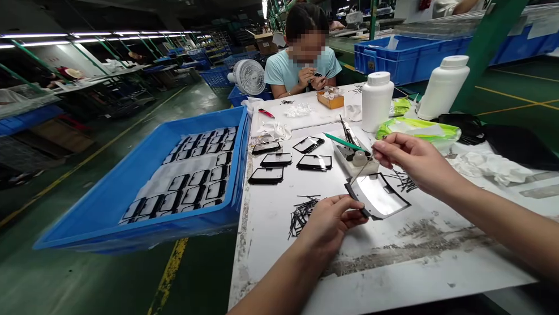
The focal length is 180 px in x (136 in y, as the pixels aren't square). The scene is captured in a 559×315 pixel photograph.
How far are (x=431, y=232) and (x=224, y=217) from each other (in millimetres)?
413

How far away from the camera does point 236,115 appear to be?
0.910 metres

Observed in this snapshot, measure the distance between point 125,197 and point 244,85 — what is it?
1.040m

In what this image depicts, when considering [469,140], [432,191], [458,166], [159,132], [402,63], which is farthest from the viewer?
[159,132]

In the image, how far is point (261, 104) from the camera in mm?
824

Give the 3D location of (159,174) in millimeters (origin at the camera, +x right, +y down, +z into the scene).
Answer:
(-460, 86, 784)

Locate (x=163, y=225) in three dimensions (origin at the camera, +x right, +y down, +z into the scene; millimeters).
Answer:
(-259, 202, 467)

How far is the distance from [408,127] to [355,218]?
29.9 centimetres

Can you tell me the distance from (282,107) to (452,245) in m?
0.683

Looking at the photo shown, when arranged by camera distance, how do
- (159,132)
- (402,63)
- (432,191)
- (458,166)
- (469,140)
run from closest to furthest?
1. (432,191)
2. (458,166)
3. (469,140)
4. (402,63)
5. (159,132)

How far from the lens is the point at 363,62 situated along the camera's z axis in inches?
32.79

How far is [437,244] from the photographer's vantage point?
0.241 meters

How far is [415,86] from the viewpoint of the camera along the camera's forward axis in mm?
648

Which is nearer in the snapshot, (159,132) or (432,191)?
(432,191)

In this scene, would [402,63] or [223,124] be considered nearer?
[402,63]

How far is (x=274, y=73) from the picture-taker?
2.942 feet

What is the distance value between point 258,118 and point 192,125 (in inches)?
17.33

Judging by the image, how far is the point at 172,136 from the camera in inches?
38.16

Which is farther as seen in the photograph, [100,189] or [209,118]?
[209,118]

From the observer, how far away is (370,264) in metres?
0.250

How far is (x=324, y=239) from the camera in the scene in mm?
229

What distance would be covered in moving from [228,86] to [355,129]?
3610mm

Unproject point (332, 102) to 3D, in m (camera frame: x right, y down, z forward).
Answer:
(0.195, -0.267, 0.617)
